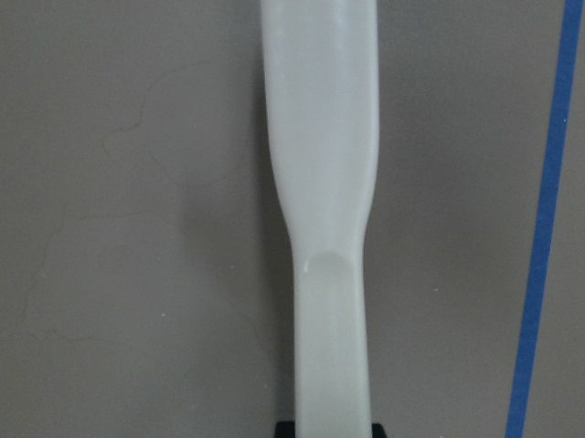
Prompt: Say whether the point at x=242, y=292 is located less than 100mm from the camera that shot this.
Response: no

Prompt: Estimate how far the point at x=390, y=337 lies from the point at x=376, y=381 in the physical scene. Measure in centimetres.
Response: Just about 2.7cm.

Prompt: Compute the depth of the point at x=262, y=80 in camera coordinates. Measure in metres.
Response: I'd say 0.233m.

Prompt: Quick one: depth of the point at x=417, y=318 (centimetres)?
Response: Roughly 23.8cm.

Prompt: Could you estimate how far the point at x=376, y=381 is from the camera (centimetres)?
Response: It's about 24.0cm away.

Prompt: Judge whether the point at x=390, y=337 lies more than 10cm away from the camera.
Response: yes

